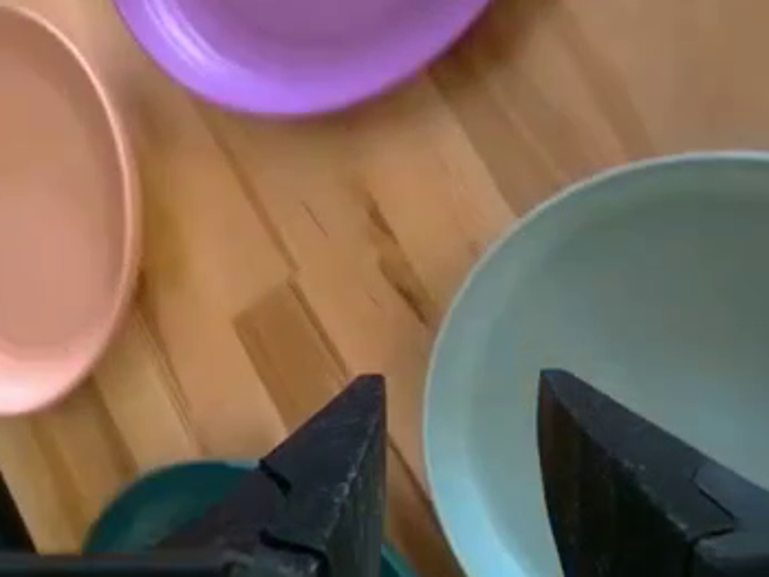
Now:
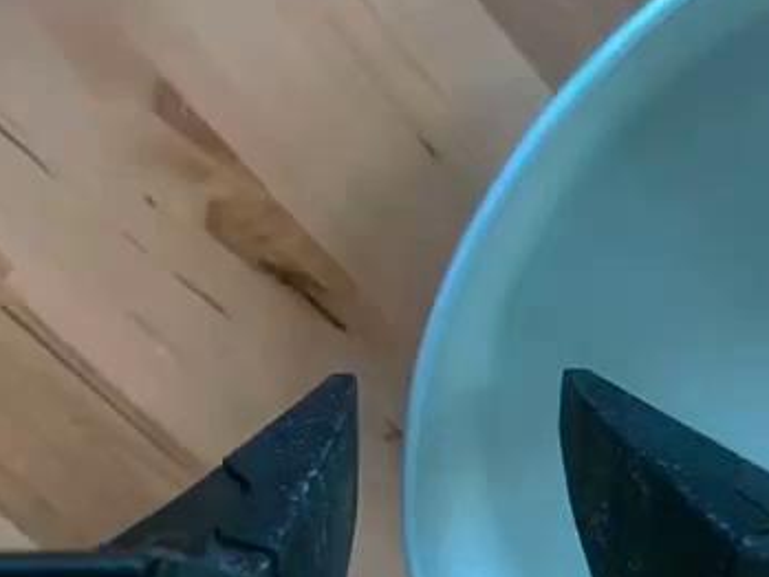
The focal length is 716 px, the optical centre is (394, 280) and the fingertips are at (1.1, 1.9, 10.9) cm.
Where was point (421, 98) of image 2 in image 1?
[471, 227]
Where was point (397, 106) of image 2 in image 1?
[461, 232]
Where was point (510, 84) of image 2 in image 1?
[504, 223]
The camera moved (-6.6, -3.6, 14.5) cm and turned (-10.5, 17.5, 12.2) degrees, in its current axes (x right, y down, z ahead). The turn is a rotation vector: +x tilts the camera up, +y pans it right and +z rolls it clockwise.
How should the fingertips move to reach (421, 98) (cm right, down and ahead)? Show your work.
Match in image 1: (471, 227)
Lens distortion: small
With the camera's turn undone = (471, 227) rotated by (10.5, -17.5, -12.2) degrees = (222, 98)
Parallax in x = 222 − 421 = -199 px
Pixels from centre = 222 − 394 = -172 px
Depth = (focal length × move right − pixels from centre × move ahead) ÷ parallax = (716 × (-6.6) − (-172) × 14.5) ÷ (-199) = (-4725.6 − (-2494)) ÷ (-199) = -2231.6 ÷ (-199) = 11.2 cm
Right of the camera = (x − centre x) × depth ÷ focal length = (421 − 394) × 11.2 ÷ 716 = 0.4 cm
Down from the camera = (y − centre y) × depth ÷ focal length = (98 − 280) × 11.2 ÷ 716 = -2.8 cm
From the fingertips = (right, down, depth) − fingertips = (0.4, -2.8, 11.2) − (1.1, 1.9, 10.9) = (-0.7, -4.7, 0.3) cm
Between the fingers? no
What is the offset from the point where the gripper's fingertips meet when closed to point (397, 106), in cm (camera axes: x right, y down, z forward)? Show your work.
Match in image 1: (461, 232)
Lens distortion: small
With the camera's turn undone = (461, 232) rotated by (10.5, -17.5, -12.2) degrees = (212, 105)
Parallax in x = 212 − 397 = -185 px
Pixels from centre = 212 − 394 = -182 px
Depth = (focal length × move right − pixels from centre × move ahead) ÷ parallax = (716 × (-6.6) − (-182) × 14.5) ÷ (-185) = (-4725.6 − (-2639)) ÷ (-185) = -2086.6 ÷ (-185) = 11.3 cm
Right of the camera = (x − centre x) × depth ÷ focal length = (397 − 394) × 11.3 ÷ 716 = 0.0 cm
Down from the camera = (y − centre y) × depth ÷ focal length = (106 − 280) × 11.3 ÷ 716 = -2.7 cm
From the fingertips = (right, down, depth) − fingertips = (0.0, -2.7, 11.3) − (1.1, 1.9, 10.9) = (-1.1, -4.6, 0.4) cm
Between the fingers? no
